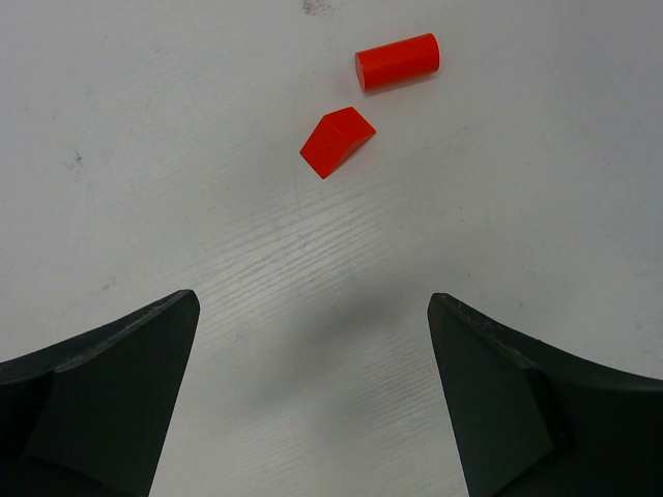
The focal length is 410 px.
Tell me if the small red block at (342,132) would slide into a 1 centimetre opening without touching the sides. Return a boolean.
False
Before I go further, how long is the small red block at (342,132)? No need to be exact. Say it as you would aloud.
Four centimetres
Looking at the red cylinder, how wide is it? No need to be exact. Say it as you would aloud.
Two centimetres
Along the viewing direction, how far away is the small red block at (342,132)? No need to be exact. Say it as you would aloud.
Twenty-five centimetres
